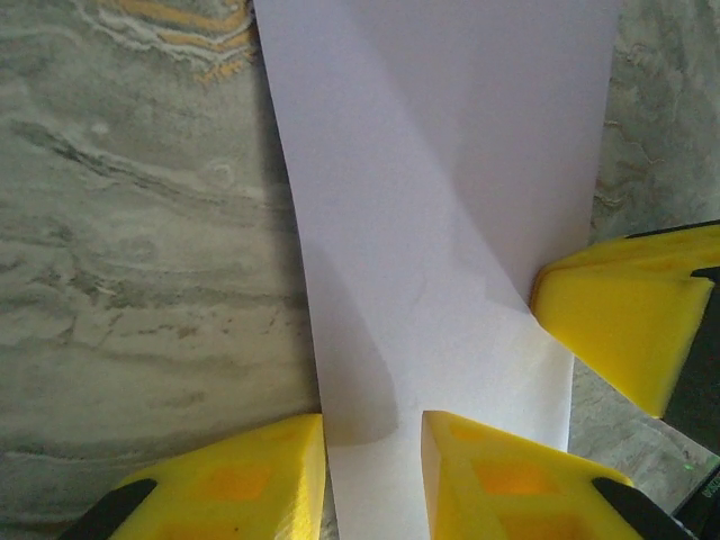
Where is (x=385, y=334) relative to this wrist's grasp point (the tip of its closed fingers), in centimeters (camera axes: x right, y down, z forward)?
(0.3, -2.1, 0.5)

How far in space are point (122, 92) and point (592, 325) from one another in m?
0.11

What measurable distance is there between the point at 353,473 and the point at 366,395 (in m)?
0.02

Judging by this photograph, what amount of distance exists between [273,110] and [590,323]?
0.300 feet

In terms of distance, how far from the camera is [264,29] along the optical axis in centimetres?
6.7

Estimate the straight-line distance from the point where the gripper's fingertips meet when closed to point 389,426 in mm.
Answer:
14

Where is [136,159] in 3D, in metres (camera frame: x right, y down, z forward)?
(-0.032, -0.016, 0.062)

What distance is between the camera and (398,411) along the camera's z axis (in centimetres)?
10.6

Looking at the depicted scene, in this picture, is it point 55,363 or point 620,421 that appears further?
point 620,421

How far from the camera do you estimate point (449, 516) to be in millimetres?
67

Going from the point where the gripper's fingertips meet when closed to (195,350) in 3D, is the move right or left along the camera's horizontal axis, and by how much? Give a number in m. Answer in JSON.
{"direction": "left", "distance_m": 0.030}

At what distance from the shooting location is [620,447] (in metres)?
0.20

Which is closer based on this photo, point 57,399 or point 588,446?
point 57,399

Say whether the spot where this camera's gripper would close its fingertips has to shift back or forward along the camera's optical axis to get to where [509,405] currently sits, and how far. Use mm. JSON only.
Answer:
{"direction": "forward", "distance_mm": 42}

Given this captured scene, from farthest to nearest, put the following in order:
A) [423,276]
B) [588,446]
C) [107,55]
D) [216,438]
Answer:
[588,446] > [423,276] > [216,438] > [107,55]

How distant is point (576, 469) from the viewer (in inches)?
2.59

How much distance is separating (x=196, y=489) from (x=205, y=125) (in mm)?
54

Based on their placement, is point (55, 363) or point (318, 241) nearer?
point (55, 363)

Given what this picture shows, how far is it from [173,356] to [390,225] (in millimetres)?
47

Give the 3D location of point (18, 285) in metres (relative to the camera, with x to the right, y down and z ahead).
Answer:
(-0.045, 0.002, 0.057)

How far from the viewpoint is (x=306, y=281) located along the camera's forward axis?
0.271ft

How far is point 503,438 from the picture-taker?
0.251 feet

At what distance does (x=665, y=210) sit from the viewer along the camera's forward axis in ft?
0.55

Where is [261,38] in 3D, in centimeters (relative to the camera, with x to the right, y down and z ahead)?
(-1.6, -3.6, 6.7)

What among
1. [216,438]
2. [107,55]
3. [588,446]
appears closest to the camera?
[107,55]

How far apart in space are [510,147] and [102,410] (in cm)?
9.9

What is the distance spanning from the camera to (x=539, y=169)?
116mm
